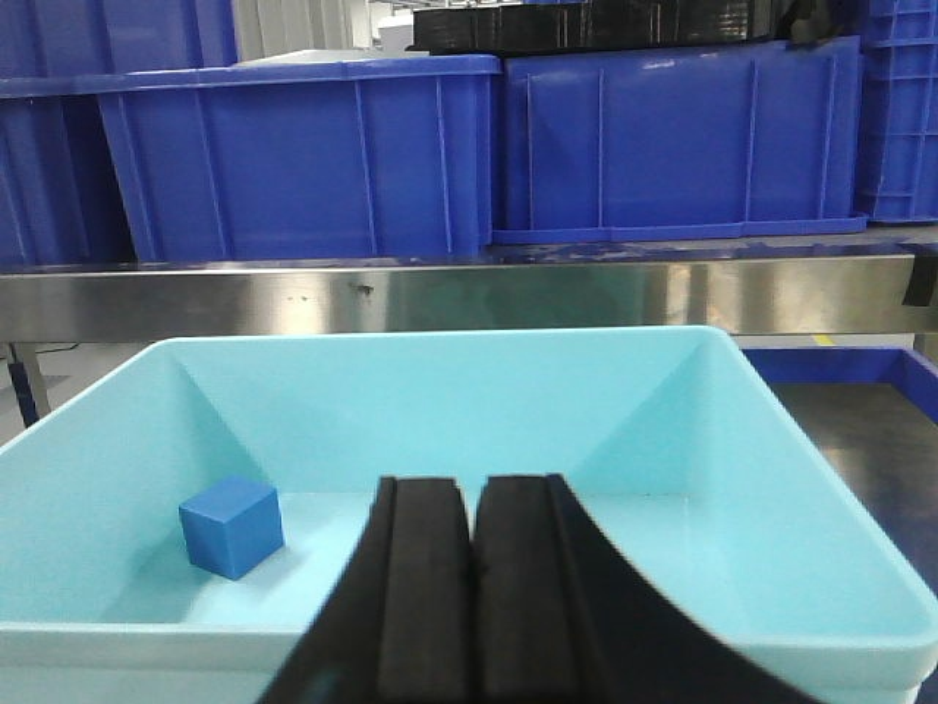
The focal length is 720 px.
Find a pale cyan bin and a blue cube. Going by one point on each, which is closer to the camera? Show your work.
Pale cyan bin: at (441, 342), depth ~ 40.3 cm
Blue cube: at (229, 525), depth ~ 35.1 cm
Compare the depths: 35.1 < 40.3
Answer: blue cube
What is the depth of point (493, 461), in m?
0.418
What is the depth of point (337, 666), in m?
0.072
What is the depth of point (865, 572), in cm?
21.4
